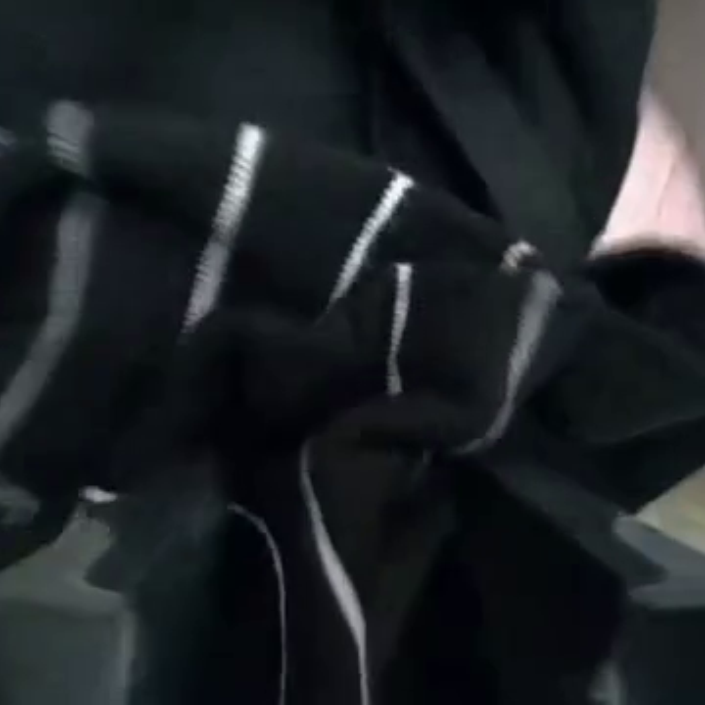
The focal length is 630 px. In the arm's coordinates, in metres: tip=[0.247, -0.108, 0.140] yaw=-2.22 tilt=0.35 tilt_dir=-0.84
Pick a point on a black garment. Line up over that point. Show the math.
Black garment: at (286, 373)
Where the gripper would land: (333, 462)
Gap right in the picture ≈ -0.009 m
Gap up in the picture ≈ 0.016 m
Picture right, in the arm's axes = (cos(yaw), sin(yaw)) = (cos(-2.22), sin(-2.22)) = (-0.605, -0.797)
Picture up, in the arm's axes = (-sin(yaw), cos(yaw)) = (0.797, -0.605)
Move = gap right × picture right + gap up × picture up = -0.009 × (-0.605, -0.797) + 0.016 × (0.797, -0.605) = (0.018, -0.003) m
Target = tip + move = (0.247, -0.108) + (0.018, -0.003) = (0.265, -0.111) m
Length of the move = √(0.018² + (-0.003)²) = 0.018 m
Lined up already (within 0.02 m)? 0.018 < 0.02, so yes
